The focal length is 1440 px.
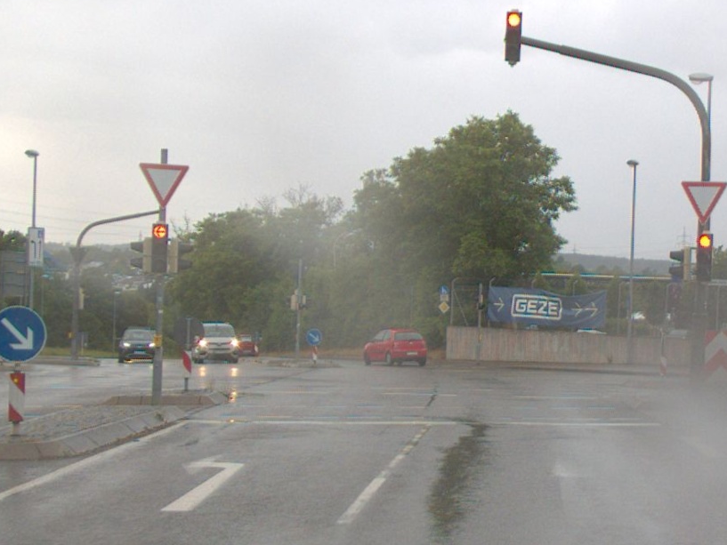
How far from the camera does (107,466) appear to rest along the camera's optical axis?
16.2 metres

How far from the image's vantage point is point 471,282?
236ft

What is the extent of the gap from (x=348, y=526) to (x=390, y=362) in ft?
162

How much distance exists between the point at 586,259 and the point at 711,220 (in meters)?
4.05

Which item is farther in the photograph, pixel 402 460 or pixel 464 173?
pixel 464 173

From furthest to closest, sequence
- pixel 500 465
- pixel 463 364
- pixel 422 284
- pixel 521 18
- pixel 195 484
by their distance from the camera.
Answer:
pixel 422 284
pixel 463 364
pixel 521 18
pixel 500 465
pixel 195 484

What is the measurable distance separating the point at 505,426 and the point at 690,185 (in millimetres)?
6428

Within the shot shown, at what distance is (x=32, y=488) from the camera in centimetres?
1323

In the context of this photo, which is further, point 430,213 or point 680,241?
point 430,213

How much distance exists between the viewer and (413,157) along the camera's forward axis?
262 ft

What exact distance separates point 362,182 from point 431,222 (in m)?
8.75

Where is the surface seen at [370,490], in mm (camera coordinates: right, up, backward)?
(65, -1868, -12991)

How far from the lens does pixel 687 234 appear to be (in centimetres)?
2497

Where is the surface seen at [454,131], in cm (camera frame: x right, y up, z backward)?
(432, 642, -6854)

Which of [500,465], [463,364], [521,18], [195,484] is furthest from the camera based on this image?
[463,364]

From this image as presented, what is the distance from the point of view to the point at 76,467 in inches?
639

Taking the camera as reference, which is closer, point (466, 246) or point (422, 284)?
point (466, 246)

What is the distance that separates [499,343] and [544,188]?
30.8 feet

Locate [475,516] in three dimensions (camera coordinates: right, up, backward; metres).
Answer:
(0.85, -1.77, -10.93)

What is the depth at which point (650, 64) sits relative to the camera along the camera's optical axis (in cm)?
2505

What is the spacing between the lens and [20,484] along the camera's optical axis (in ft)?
44.9

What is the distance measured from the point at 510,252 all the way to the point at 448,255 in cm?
328

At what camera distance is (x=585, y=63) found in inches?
988
